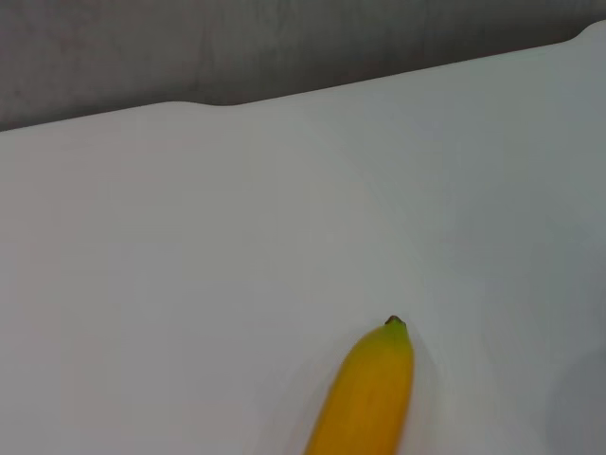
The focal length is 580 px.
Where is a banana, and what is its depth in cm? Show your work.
Position in the image: (363, 414)
Edge pixels: (335, 379), (408, 407)
Size in the image = √((408 − 335)² + (407 − 379)²) = 78 px
Actual size ≈ 3.4 cm
Distance from the camera = focal length × actual size / size in the image = 580 × 3.4 / 78 = 25.3 cm
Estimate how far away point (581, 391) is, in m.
0.280
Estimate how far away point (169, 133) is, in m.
0.462
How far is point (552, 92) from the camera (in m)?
0.471
